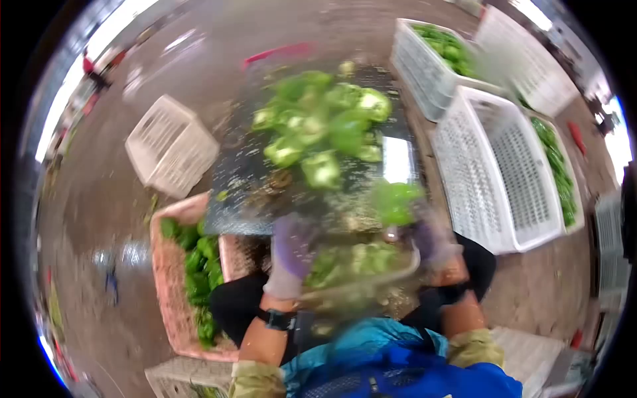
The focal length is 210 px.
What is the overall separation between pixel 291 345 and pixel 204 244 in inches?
20.22

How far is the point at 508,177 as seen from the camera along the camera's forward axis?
605 millimetres

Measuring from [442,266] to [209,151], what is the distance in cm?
100.4

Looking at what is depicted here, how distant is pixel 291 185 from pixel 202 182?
0.62 m

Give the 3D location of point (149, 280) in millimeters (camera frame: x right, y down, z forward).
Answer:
(-980, 377, 772)

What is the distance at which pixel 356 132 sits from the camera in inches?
19.81

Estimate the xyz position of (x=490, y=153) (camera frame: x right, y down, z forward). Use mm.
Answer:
(436, -155, 392)

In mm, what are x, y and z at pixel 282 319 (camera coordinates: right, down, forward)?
(-71, 180, 306)

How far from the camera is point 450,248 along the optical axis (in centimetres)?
28.2

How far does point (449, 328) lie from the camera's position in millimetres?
271

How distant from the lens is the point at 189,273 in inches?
24.97

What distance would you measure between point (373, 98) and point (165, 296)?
96.0 centimetres

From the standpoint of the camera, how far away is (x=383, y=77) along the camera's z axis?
0.62 m

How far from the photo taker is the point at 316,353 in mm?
342

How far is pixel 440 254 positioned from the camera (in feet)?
0.94

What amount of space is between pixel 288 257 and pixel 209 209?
0.32 meters

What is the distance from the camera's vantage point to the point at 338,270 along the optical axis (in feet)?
1.91
